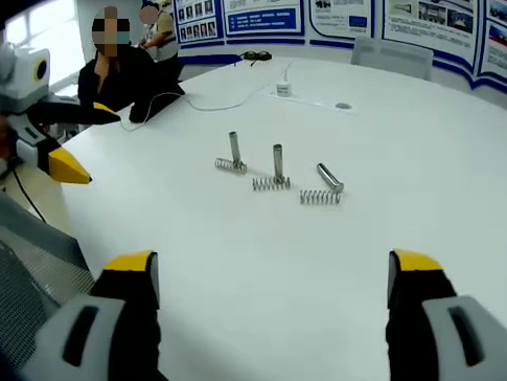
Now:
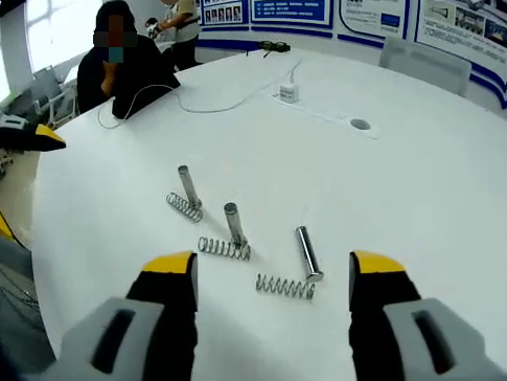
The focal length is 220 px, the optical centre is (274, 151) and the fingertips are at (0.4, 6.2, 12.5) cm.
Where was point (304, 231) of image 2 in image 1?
[322, 165]
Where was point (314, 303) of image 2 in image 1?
[340, 207]
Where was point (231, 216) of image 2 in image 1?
[277, 153]
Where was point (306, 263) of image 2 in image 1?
[330, 182]
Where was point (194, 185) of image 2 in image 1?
[239, 147]
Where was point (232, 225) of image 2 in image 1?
[276, 164]
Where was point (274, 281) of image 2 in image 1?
[312, 192]
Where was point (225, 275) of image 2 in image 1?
[276, 199]
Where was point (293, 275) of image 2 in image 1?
[323, 189]
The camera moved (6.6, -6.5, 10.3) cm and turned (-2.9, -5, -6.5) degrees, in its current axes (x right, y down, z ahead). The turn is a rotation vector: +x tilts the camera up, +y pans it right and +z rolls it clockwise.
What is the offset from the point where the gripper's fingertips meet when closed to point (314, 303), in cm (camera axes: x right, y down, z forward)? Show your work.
In image 1: (340, 207)
Lens distortion: too large to triangulate
Depth by eye ≈ 15.6 cm
Right of the camera ≈ 3.4 cm
Down from the camera ≈ 13.2 cm
Offset = (right, down, depth) - fingertips = (3.4, 13.2, 15.6) - (0.4, 6.2, 12.5) = (3.0, 7.0, 3.1) cm
If I closed now, would that point be between the fingertips? no
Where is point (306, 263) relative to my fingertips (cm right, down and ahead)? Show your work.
In image 1: (330, 182)
Lens distortion: too large to triangulate
Depth by eye ≈ 18.2 cm
Right of the camera ≈ 2.9 cm
Down from the camera ≈ 10.3 cm
Offset = (right, down, depth) - fingertips = (2.9, 10.3, 18.2) - (0.4, 6.2, 12.5) = (2.5, 4.1, 5.7) cm
If I closed now, would that point be between the fingertips? no
